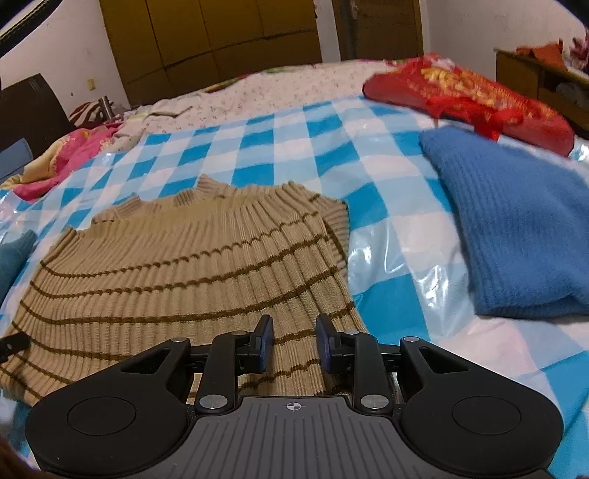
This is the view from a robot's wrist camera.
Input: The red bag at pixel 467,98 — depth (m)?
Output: 0.344 meters
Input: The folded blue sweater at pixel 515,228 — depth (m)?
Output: 0.150 meters
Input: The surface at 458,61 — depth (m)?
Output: 1.600 meters
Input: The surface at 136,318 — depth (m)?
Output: 0.162 meters
